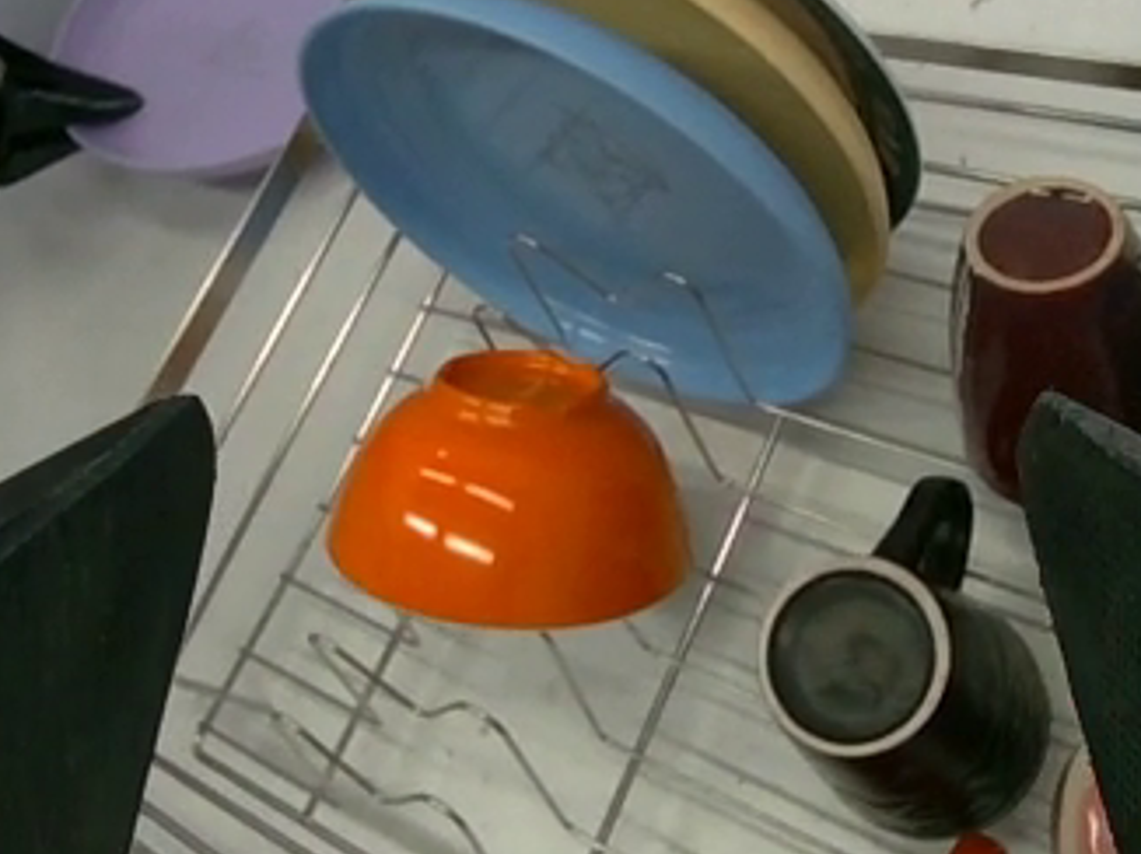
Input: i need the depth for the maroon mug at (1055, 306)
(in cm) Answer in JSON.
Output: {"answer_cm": 34.8}
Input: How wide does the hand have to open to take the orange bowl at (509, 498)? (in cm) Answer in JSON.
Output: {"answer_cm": 10.2}
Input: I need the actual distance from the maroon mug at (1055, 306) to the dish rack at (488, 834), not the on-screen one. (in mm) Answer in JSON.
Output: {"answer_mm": 266}
